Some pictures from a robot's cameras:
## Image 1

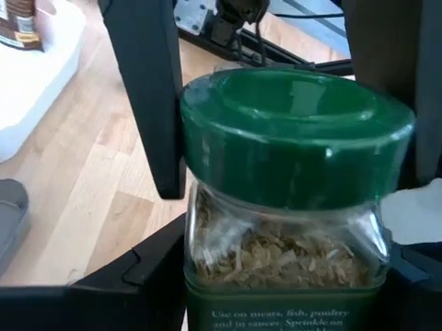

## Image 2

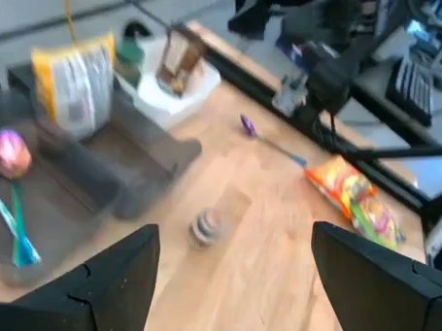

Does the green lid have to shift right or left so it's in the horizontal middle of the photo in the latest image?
right
